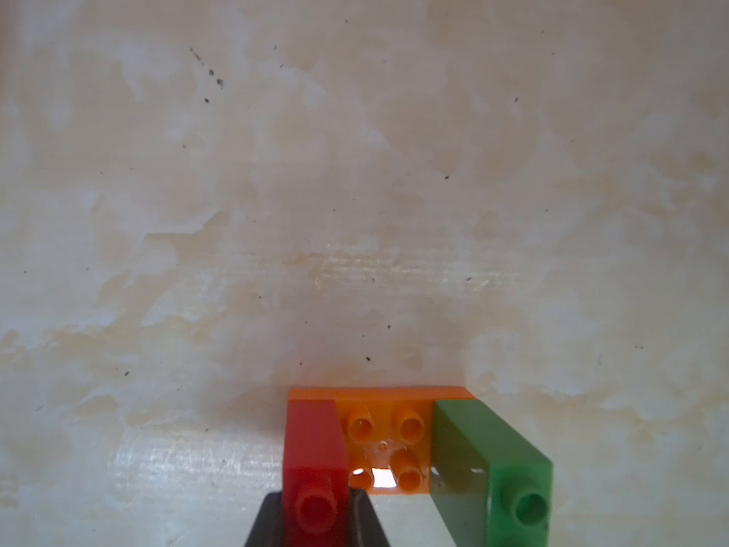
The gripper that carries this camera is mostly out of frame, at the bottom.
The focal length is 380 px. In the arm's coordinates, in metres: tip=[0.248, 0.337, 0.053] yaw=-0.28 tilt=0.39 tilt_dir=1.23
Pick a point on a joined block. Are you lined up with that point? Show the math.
Joined block: at (313, 462)
Where the gripper would land: (313, 514)
Offset right in the picture: about 0.000 m
Offset up in the picture: about 0.018 m
Picture right, in the arm's axes = (cos(yaw), sin(yaw)) = (cos(-0.28), sin(-0.28)) = (0.961, -0.276)
Picture up, in the arm's axes = (-sin(yaw), cos(yaw)) = (0.276, 0.961)
Move = offset right * picture right + offset up * picture up = 0.000 * (0.961, -0.276) + 0.018 * (0.276, 0.961) = (0.005, 0.017) m
Goal = tip + move = (0.248, 0.337) + (0.005, 0.017) = (0.253, 0.354) m
Distance to move = sqrt(0.005^2 + 0.017^2) = 0.018 m
Lined up (within 0.02 m)? 0.018 < 0.02, so yes
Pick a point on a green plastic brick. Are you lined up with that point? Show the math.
Green plastic brick: at (490, 488)
Where the gripper would land: (313, 514)
Offset right in the picture: about 0.043 m
Offset up in the picture: about 0.009 m
Picture right, in the arm's axes = (cos(yaw), sin(yaw)) = (cos(-0.28), sin(-0.28)) = (0.961, -0.276)
Picture up, in the arm's axes = (-sin(yaw), cos(yaw)) = (0.276, 0.961)
Move = offset right * picture right + offset up * picture up = 0.043 * (0.961, -0.276) + 0.009 * (0.276, 0.961) = (0.044, -0.003) m
Goal = tip + move = (0.248, 0.337) + (0.044, -0.003) = (0.292, 0.334) m
Distance to move = sqrt(0.044^2 + (-0.003)^2) = 0.044 m
Lined up (within 0.02 m)? 0.044 >= 0.02, so no
